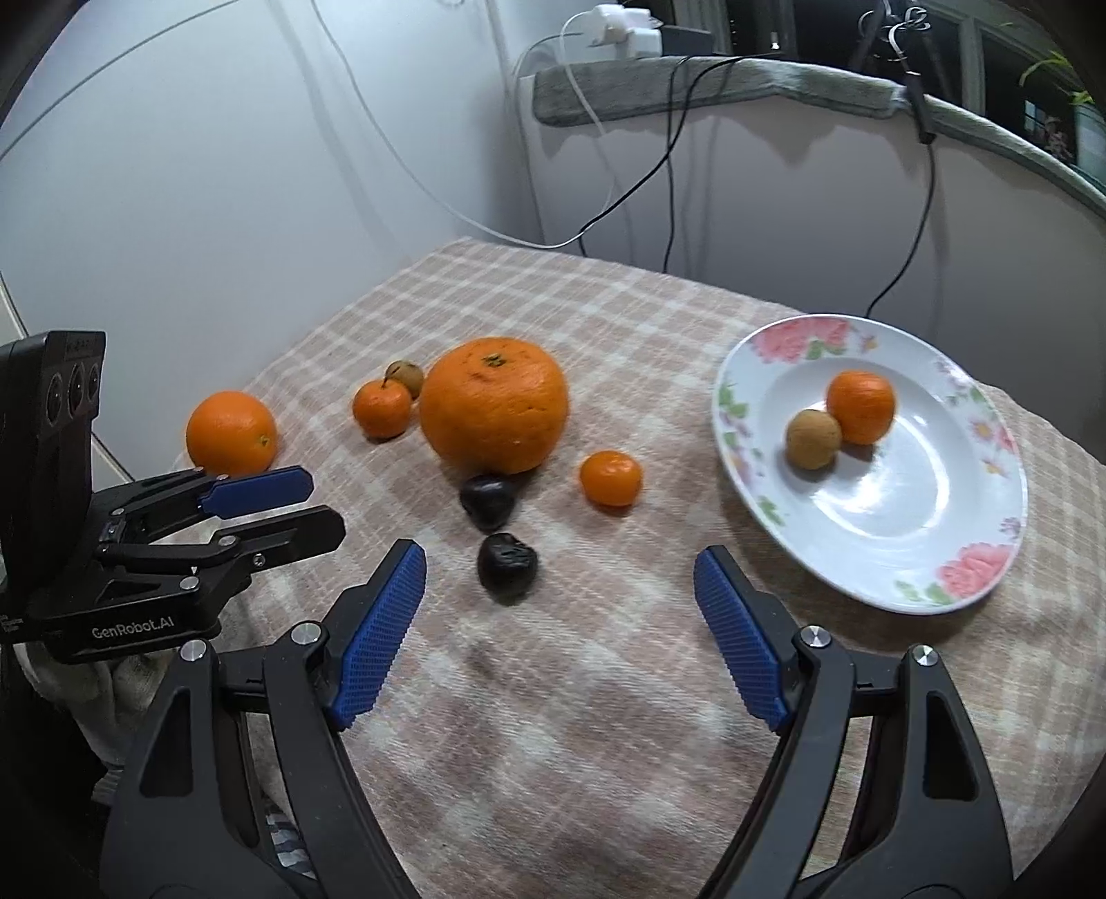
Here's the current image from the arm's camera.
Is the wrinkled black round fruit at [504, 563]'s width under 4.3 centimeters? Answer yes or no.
Yes
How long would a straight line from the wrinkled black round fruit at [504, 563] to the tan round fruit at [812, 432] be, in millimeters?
Estimated: 143 millimeters.
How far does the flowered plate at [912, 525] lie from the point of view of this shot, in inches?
Its depth is about 5.6 inches.
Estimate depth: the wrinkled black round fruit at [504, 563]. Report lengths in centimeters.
Looks like 15.8 centimeters.
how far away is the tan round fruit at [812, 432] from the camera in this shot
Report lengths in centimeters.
Looks like 16.5 centimeters.
